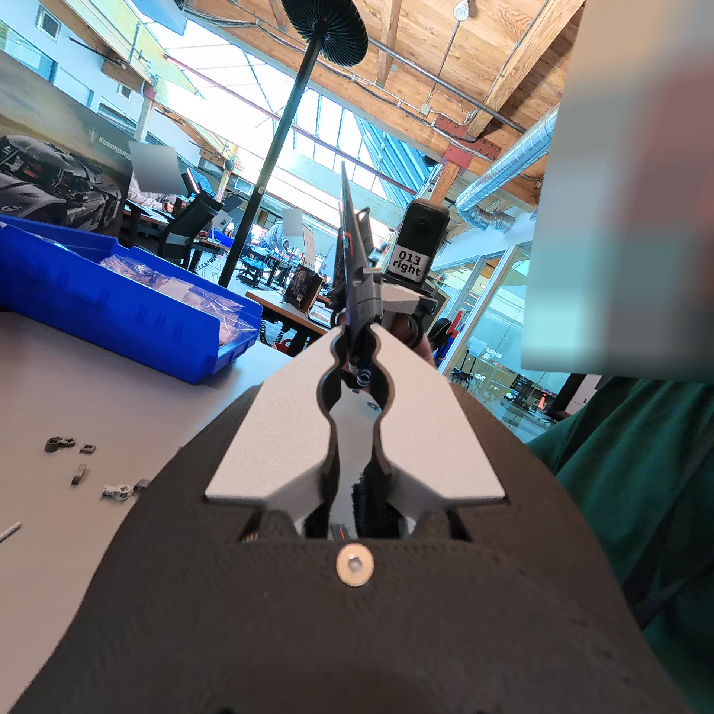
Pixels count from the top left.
Of the dark grey panel assembly located at <353, 251> and the black pole located at <270, 162>, which has the smaller depth?

The dark grey panel assembly is nearer the lens.

How far would I have to move to get from the blue bin located at <96, 293> to the black pole located at <270, 162> in a straight line? In metres, please.

1.329m or so.

Can you tell me which is farther away, the blue bin located at <96, 293> or point <204, 260>?

That's point <204, 260>.

Give me the range from the camera to point <211, 13>. In metres, please.

3.447m from the camera.

Report the depth value at point <494, 136>. In metres, please.

That's 3.647m.

